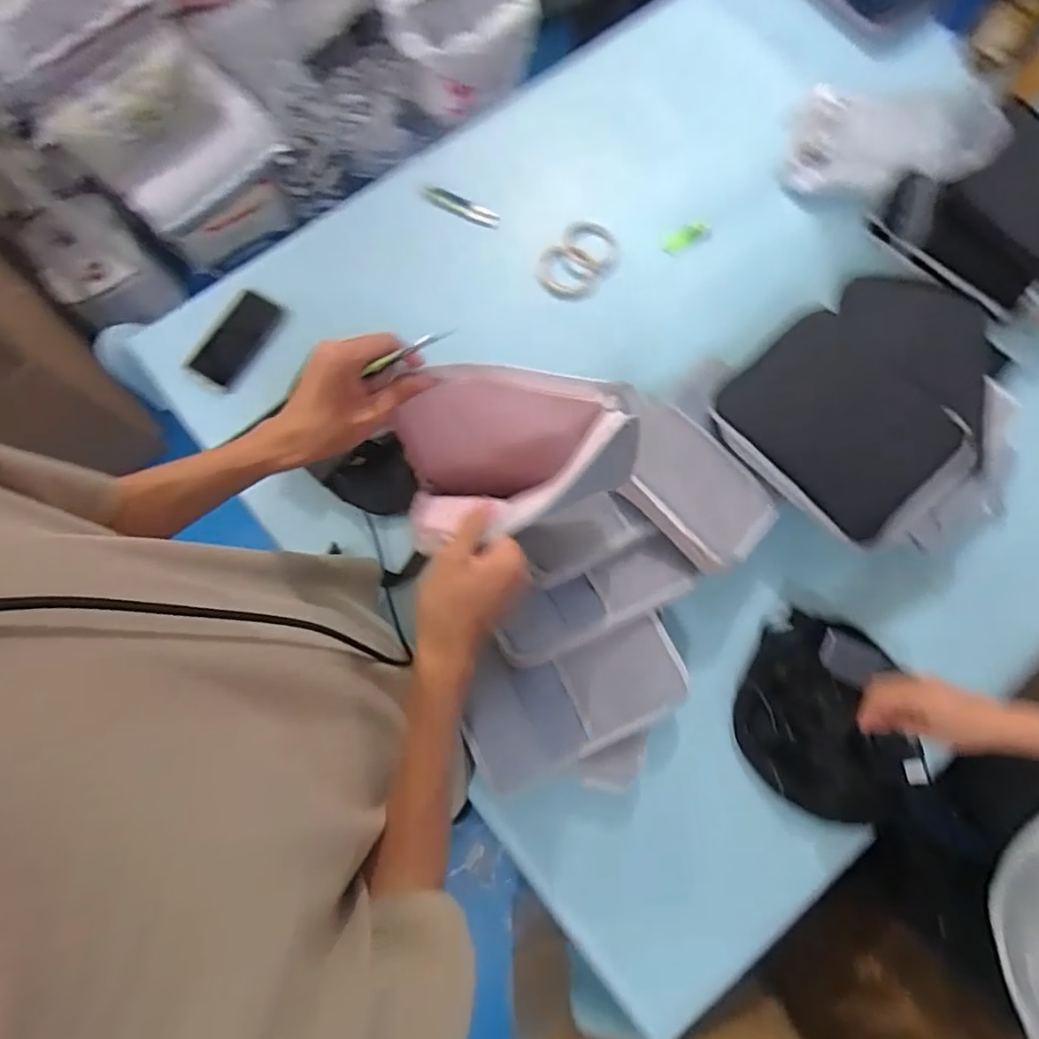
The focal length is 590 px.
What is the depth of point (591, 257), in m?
0.95
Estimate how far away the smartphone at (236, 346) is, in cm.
90.1
